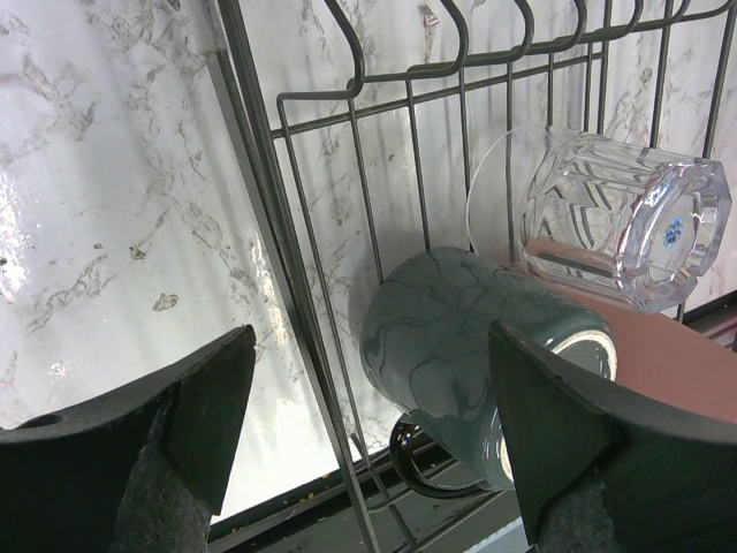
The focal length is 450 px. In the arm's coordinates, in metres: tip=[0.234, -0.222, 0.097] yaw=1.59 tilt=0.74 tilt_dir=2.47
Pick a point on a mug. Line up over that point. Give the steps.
Mug: pixel (431, 316)
Spot straight below the gripper: (282, 266)
Offset right in the image ≈ 0.047 m
Offset up in the image ≈ -0.015 m
Image right, in the arm's axes = (cos(yaw), sin(yaw)) = (cos(1.59), sin(1.59)) = (-0.019, 1.000)
Image up, in the arm's axes = (-sin(yaw), cos(yaw)) = (-1.000, -0.019)
Move = offset right · image right + offset up · image up = 0.047 · (-0.019, 1.000) + (-0.015) · (-1.000, -0.019) = (0.014, 0.047) m
Target = tip + move = (0.234, -0.222) + (0.014, 0.047) = (0.248, -0.175) m
Distance to move = √(0.014² + 0.047²) = 0.049 m
Lined up before moving (within 0.02 m)? 0.049 ≥ 0.02, so no
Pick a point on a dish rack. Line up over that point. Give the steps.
Dish rack: pixel (454, 89)
Spot straight below the gripper: (282, 266)
Offset right in the image ≈ 0.098 m
Offset up in the image ≈ 0.083 m
Image right, in the arm's axes = (cos(yaw), sin(yaw)) = (cos(1.59), sin(1.59)) = (-0.019, 1.000)
Image up, in the arm's axes = (-sin(yaw), cos(yaw)) = (-1.000, -0.019)
Move = offset right · image right + offset up · image up = 0.098 · (-0.019, 1.000) + 0.083 · (-1.000, -0.019) = (-0.085, 0.096) m
Target = tip + move = (0.234, -0.222) + (-0.085, 0.096) = (0.149, -0.126) m
Distance to move = √((-0.085)² + 0.096²) = 0.128 m
Lined up before moving (within 0.02 m)? 0.128 ≥ 0.02, so no
